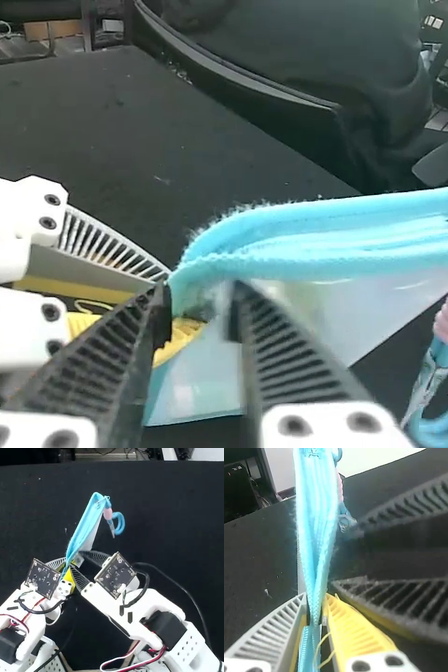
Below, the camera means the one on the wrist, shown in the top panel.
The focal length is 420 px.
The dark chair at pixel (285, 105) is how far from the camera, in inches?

25.5 in

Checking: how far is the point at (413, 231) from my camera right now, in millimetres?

166 mm

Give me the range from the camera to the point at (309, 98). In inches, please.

25.1 in

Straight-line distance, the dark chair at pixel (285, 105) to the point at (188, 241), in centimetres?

34.5 cm

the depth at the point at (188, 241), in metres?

0.392 m

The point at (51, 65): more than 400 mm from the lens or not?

yes

